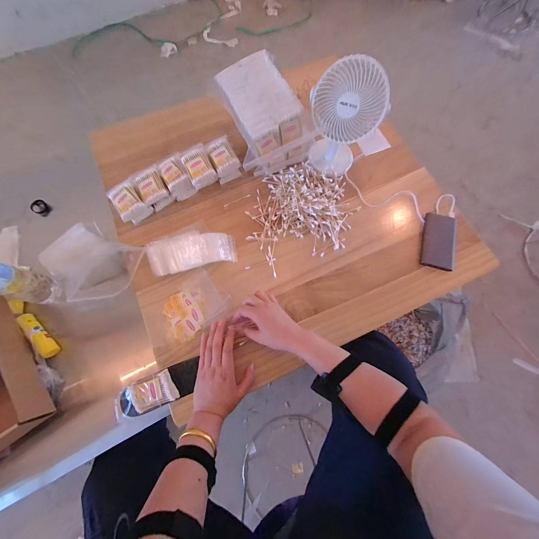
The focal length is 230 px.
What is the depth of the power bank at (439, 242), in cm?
54.2
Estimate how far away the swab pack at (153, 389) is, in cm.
45.0
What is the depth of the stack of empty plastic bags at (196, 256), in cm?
51.8
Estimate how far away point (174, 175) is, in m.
0.534
